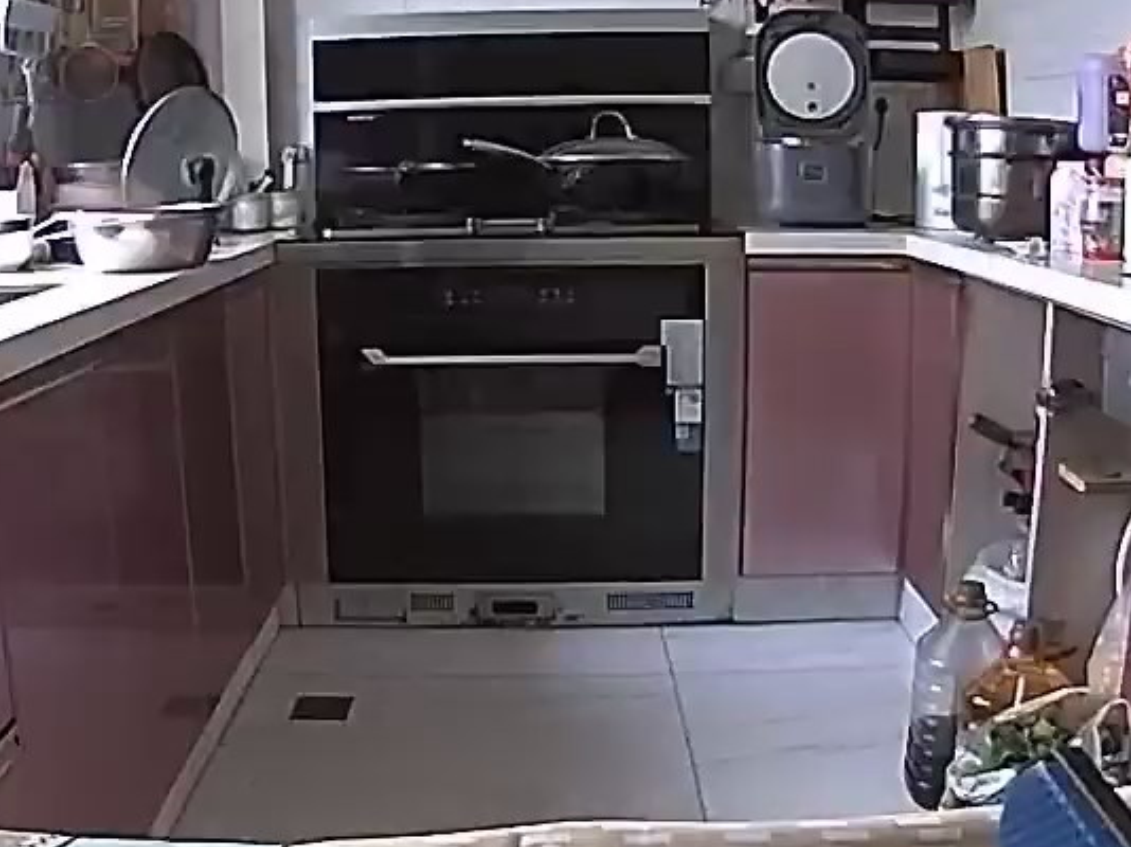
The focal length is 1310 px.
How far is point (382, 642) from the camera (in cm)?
260.7
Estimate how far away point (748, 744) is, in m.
2.101
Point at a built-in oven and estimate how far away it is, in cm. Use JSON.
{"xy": [522, 403], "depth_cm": 257.7}
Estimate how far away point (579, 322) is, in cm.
253.2
